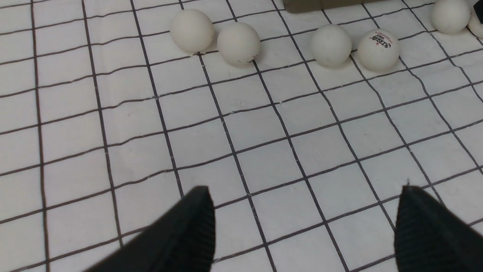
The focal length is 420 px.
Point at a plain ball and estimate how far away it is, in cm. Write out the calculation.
Position in the image: (192, 26)
Edges: (176, 14), (207, 46)
Apparent span = √((207 - 176)² + (46 - 14)²) = 45 px
Real span ≈ 4.1 cm
Depth = focal length · real span / apparent span = 420 · 4.1 / 45 = 38.3 cm
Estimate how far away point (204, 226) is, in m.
0.106
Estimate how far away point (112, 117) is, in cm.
36.1
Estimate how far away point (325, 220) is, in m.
0.324
